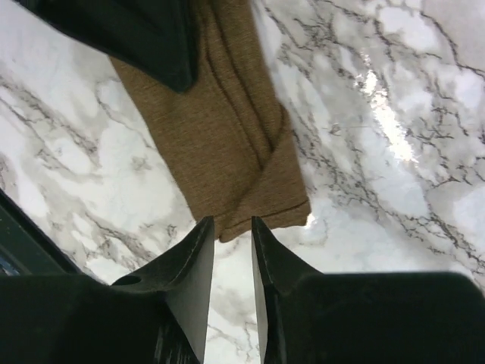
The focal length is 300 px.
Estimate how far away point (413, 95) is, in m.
0.166
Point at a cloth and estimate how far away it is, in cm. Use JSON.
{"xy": [223, 134], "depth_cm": 18.3}
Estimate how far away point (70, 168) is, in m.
0.240
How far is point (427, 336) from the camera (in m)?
0.030
